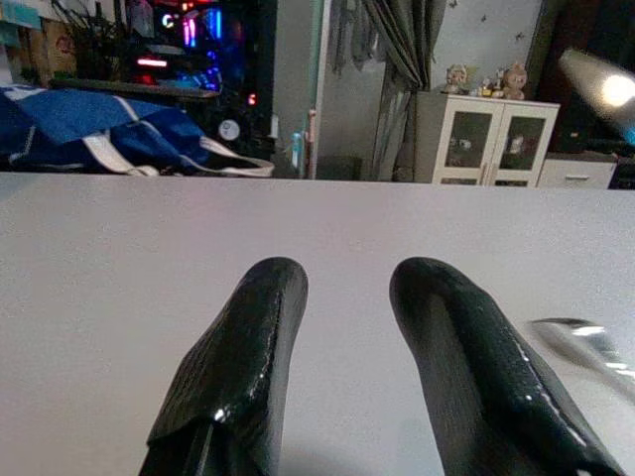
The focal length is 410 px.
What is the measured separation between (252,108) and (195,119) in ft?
0.520

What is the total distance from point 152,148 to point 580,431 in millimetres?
866

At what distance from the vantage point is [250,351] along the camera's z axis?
0.209 ft

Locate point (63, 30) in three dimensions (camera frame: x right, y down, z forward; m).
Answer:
(-0.598, -0.480, 0.935)

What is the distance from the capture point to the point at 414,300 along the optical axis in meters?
0.089

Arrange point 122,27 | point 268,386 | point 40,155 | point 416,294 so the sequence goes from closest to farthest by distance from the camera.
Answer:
point 268,386
point 416,294
point 40,155
point 122,27

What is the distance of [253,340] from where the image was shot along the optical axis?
0.065 m

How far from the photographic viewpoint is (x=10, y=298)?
0.304m

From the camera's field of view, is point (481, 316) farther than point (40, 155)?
No

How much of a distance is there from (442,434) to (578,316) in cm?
33.8

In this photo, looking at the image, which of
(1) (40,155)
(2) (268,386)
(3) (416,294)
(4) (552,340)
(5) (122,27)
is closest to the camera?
(2) (268,386)

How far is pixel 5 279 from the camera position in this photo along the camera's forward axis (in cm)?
32.9

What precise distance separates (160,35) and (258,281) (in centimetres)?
113.9

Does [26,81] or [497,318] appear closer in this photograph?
[497,318]

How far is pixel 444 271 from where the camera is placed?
86 mm

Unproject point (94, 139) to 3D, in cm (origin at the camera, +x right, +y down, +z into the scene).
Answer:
(-43.0, -18.6, 76.6)

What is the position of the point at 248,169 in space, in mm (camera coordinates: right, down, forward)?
(-149, -139, 832)

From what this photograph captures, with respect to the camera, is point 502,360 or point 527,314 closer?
point 502,360

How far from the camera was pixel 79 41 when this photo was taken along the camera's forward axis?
3.186 feet

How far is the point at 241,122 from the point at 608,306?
82.9cm

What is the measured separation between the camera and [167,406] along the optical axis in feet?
0.207

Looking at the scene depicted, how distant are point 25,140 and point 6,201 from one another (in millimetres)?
292

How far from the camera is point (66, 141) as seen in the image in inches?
29.10
